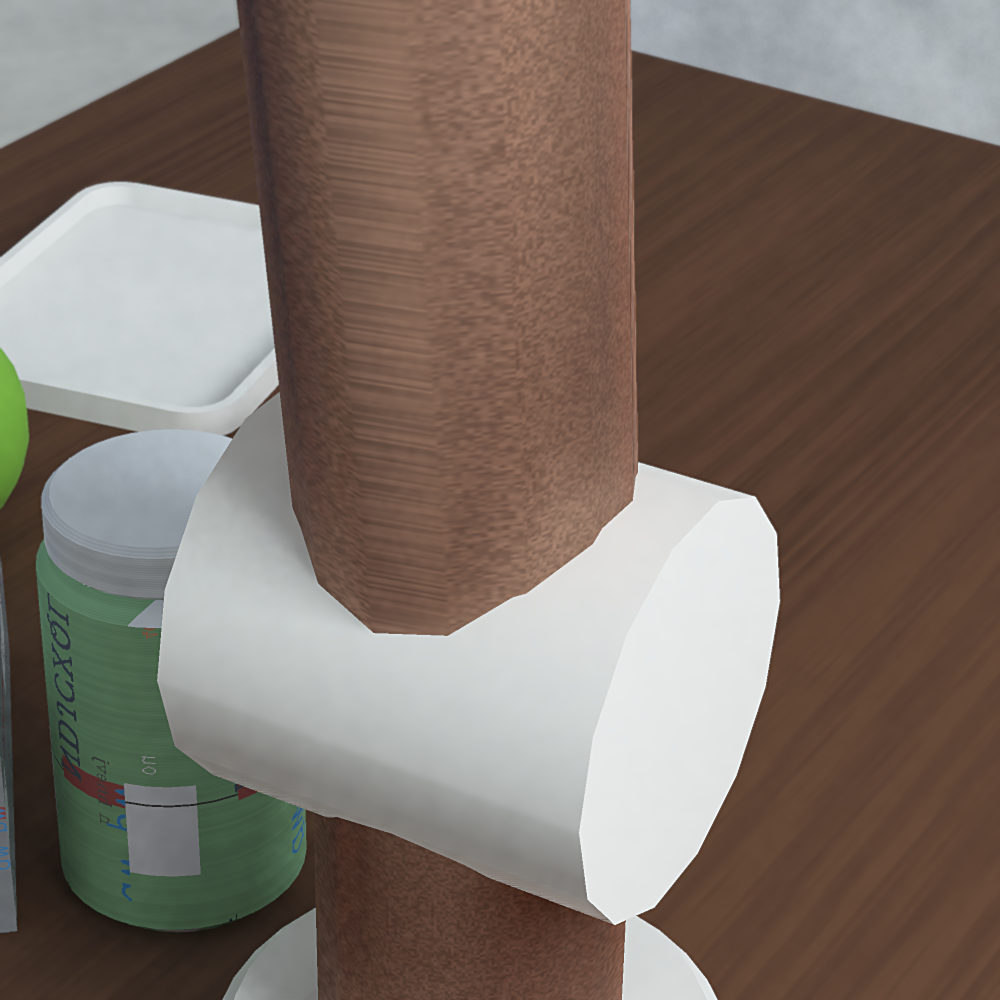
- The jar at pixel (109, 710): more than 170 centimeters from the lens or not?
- No.
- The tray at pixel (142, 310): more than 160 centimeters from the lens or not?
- No.
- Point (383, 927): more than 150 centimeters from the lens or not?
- No.
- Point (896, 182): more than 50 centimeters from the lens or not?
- Yes.
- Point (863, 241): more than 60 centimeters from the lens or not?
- Yes.
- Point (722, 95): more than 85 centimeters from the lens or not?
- Yes.
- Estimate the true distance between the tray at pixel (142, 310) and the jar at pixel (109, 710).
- Roughly 35.2 centimeters.
